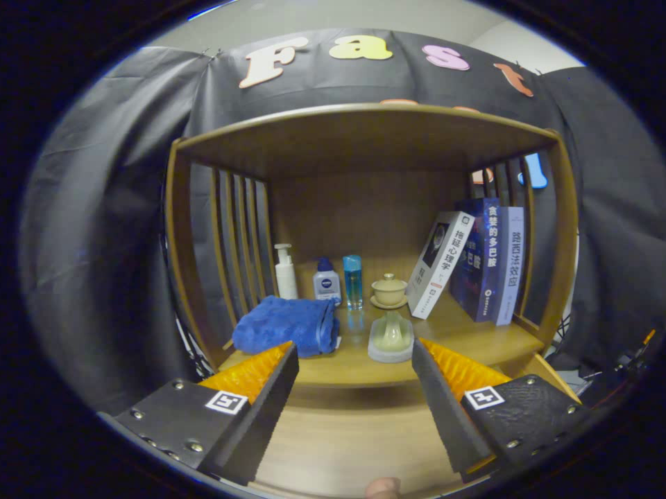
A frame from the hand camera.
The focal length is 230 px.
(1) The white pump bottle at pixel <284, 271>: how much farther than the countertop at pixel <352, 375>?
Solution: 247 millimetres.
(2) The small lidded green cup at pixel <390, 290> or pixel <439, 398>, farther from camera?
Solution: The small lidded green cup at pixel <390, 290>.
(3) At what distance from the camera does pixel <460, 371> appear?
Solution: 86 millimetres.
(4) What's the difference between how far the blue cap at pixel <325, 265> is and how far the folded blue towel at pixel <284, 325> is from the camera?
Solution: 190 millimetres.
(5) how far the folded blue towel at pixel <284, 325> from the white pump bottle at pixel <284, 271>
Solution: 202 millimetres.
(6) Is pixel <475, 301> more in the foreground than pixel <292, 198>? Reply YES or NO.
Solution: YES.
